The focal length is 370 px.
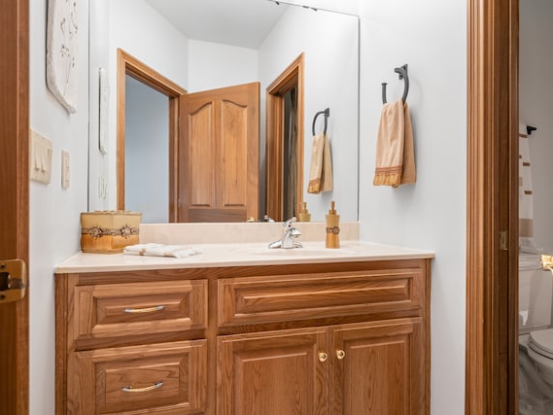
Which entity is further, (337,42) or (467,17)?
(337,42)

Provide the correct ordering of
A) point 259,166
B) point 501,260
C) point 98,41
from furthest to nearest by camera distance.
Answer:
1. point 259,166
2. point 98,41
3. point 501,260

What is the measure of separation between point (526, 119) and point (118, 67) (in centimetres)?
188

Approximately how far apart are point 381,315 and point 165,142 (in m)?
1.24

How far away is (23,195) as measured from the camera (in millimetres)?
649

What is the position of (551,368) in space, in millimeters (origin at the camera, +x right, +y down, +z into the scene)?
(1134, 666, 1527)

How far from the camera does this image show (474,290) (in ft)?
4.19

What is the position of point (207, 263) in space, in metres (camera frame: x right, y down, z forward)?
(-0.23, 0.19, 1.20)

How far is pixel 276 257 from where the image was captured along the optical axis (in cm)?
134

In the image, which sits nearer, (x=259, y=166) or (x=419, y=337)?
(x=419, y=337)

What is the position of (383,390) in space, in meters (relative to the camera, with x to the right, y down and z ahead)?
(0.41, 0.70, 1.41)

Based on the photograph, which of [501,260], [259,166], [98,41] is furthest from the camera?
[259,166]

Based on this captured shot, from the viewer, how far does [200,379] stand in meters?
1.20

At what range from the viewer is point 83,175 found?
1.44 metres

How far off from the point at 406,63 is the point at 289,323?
47.9 inches

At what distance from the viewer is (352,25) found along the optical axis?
203cm

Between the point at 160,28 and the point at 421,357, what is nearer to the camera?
the point at 421,357

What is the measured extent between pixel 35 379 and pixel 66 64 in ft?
2.81

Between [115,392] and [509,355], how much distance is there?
1318 millimetres

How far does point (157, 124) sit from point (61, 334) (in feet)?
3.40

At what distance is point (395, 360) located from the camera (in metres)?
1.43

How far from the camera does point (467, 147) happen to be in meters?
1.30

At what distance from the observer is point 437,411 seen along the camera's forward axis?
145cm
